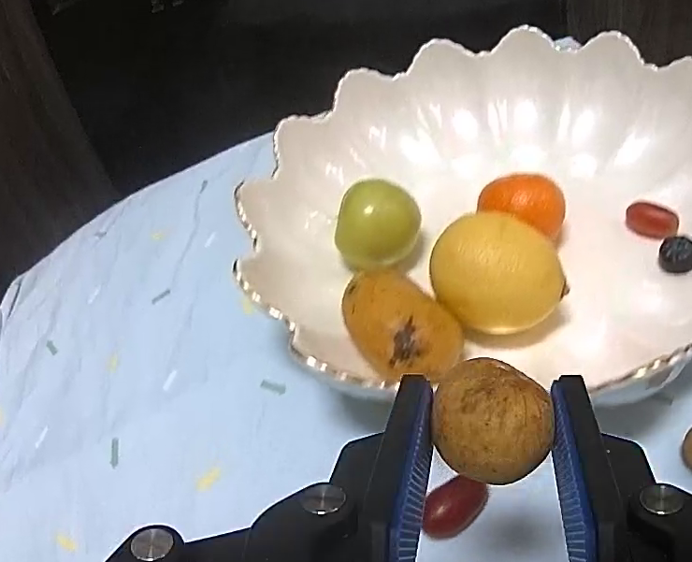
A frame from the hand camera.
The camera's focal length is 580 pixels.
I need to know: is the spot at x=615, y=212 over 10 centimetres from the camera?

Yes.

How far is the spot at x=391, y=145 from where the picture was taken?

About 36.1 centimetres.

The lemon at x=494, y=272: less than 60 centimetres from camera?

Yes.

